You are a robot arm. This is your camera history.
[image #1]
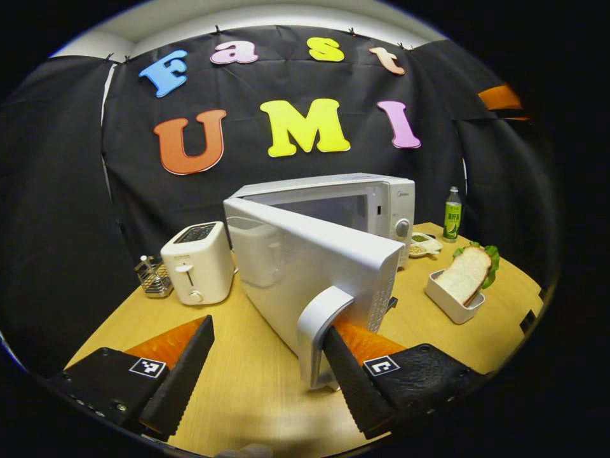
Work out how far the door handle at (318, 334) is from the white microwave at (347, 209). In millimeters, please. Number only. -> 433
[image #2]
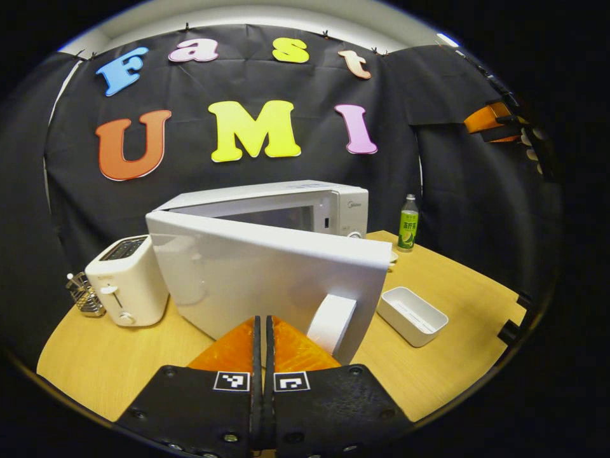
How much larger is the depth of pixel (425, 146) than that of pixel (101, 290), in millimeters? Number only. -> 635
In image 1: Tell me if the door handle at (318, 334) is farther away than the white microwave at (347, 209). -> no
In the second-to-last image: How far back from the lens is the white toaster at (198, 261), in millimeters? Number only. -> 347
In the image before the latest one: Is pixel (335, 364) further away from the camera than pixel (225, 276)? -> no
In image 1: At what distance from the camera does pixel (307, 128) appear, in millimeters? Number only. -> 750
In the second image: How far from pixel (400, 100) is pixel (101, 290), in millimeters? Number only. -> 1405
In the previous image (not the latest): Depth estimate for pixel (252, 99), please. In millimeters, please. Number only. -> 660
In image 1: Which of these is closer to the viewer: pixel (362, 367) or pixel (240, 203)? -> pixel (362, 367)
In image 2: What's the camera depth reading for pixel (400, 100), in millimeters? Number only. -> 795
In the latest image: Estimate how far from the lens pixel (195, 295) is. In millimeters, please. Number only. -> 226
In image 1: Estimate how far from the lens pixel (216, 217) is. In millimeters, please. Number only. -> 728
